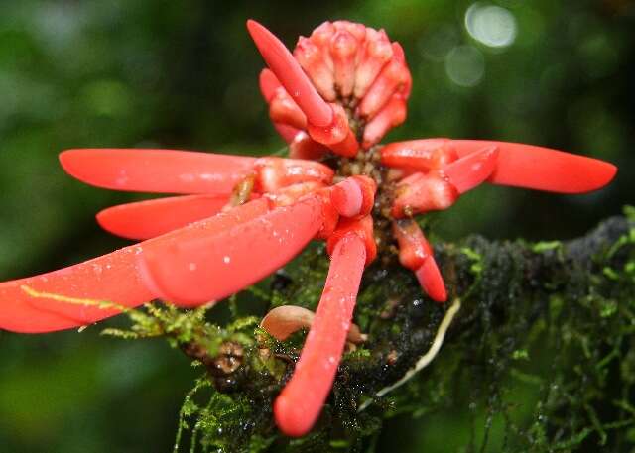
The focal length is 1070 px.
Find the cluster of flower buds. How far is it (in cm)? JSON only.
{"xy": [333, 86], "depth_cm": 22.2}
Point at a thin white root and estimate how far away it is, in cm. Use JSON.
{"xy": [423, 358], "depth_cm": 22.3}
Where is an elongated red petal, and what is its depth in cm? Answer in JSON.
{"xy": [323, 341], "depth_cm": 17.1}
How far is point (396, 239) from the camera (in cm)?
22.4
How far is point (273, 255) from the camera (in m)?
0.177
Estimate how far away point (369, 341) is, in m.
0.219
